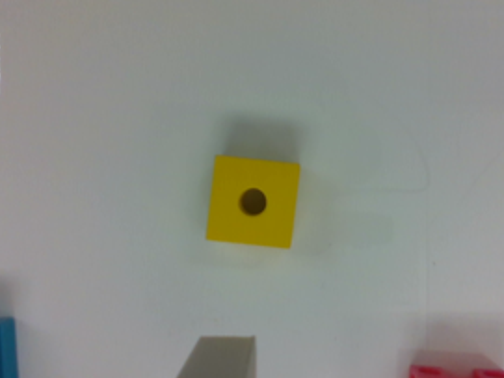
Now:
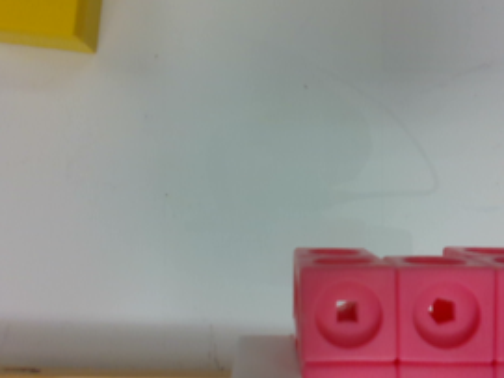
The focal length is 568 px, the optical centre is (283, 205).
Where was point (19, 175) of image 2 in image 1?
[237, 327]
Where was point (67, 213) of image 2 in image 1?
[269, 353]
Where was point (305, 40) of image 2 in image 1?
[434, 231]
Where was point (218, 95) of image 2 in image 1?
[372, 271]
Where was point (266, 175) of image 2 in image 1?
[406, 326]
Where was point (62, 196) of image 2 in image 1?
[265, 341]
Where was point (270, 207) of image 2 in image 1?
[409, 349]
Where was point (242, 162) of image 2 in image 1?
[389, 317]
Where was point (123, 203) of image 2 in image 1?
[306, 346]
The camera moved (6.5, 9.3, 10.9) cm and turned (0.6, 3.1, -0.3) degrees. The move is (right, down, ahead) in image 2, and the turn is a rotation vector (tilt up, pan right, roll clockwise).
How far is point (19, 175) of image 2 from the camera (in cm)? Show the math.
Same point in image 1: (237, 327)
Lens distortion: small
With the camera's turn undone = (237, 327) rotated by (-0.6, -3.1, 0.3) degrees = (205, 334)
Disparity in x = 205 - 19 = 186 px
Pixels from centre = 205 - 283 = -78 px
Depth = (focal length × move right - pixels from centre × move ahead) / disparity = (568 × 6.5 - (-78) × 10.9) / 186 = (3692 - (-850.2)) / 186 = 4542.2 / 186 = 24.4 cm
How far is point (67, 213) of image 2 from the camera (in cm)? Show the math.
Same point in image 1: (269, 353)
Lens distortion: small
With the camera's turn undone = (269, 353) rotated by (-0.6, -3.1, 0.3) degrees = (237, 360)
Disparity in x = 237 - 67 = 170 px
Pixels from centre = 237 - 283 = -46 px
Depth = (focal length × move right - pixels from centre × move ahead) / disparity = (568 × 6.5 - (-46) × 10.9) / 170 = (3692 - (-501.4)) / 170 = 4193.4 / 170 = 24.7 cm
